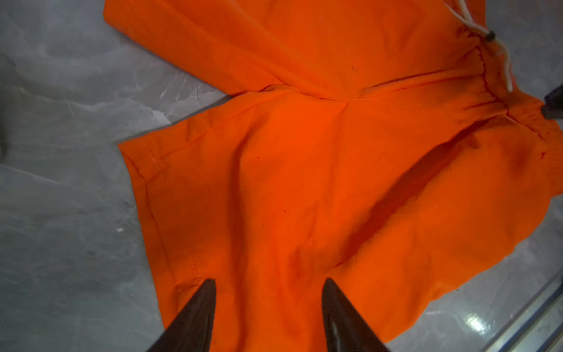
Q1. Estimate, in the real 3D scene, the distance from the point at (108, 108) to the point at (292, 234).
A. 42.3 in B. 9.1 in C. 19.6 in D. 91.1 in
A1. B

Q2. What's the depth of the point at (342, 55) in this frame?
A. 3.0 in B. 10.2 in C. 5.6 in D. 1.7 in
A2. B

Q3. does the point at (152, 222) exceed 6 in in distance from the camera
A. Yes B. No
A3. A

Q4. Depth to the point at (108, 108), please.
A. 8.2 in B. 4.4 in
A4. A

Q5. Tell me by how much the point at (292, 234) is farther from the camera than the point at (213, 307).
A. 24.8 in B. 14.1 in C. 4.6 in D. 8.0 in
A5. C

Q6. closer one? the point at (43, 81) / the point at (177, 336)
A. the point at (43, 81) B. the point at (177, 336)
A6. B

